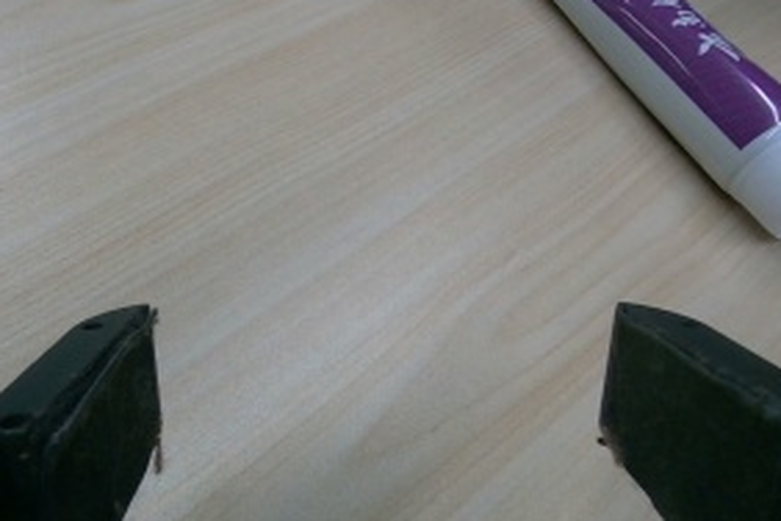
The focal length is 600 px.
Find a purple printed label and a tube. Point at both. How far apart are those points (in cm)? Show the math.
Purple printed label: at (738, 92), depth ≈ 17.9 cm
Tube: at (757, 137), depth ≈ 17.4 cm
Difference in the image plane ≈ 1.5 cm
Depth difference = 17.9 - 17.4 = 0.5 cm
Distance = √(difference in the image plane² + depth difference²) = √(1.5² + 0.5²) = 1.6 cm
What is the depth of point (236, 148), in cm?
18.2
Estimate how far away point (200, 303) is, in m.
0.152
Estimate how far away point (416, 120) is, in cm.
19.7
